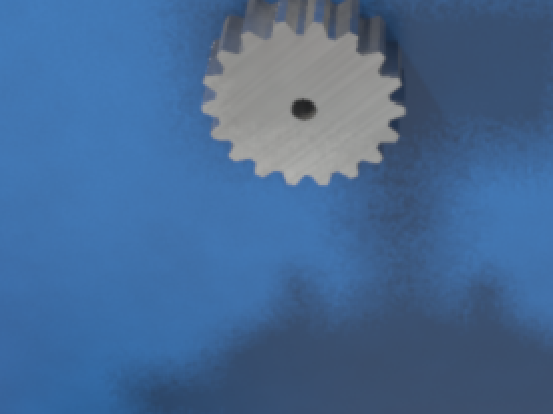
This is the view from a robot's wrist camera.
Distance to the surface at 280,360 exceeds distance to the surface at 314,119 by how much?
0.08 meters
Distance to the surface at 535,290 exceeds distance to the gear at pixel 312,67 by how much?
0.06 meters
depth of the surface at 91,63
0.21 meters
